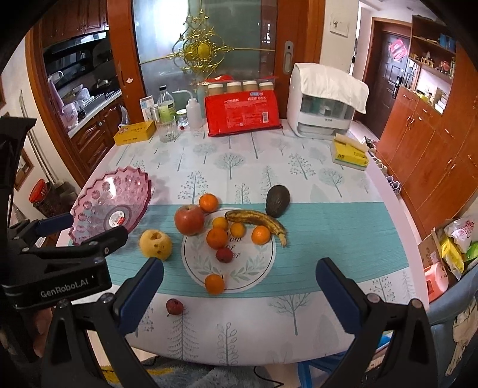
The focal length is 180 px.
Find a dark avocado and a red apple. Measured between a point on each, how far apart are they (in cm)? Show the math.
Dark avocado: pixel (277, 201), depth ≈ 40.5 cm
Red apple: pixel (190, 216), depth ≈ 36.8 cm
Difference in the image plane ≈ 19.1 cm
Depth difference = 40.5 - 36.8 = 3.7 cm
Distance = √(difference in the image plane² + depth difference²) = √(19.1² + 3.7²) = 19.5 cm
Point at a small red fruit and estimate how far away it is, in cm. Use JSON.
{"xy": [224, 255], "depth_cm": 34.6}
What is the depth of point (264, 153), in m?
0.587
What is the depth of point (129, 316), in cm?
6.4
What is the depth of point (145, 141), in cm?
66.1
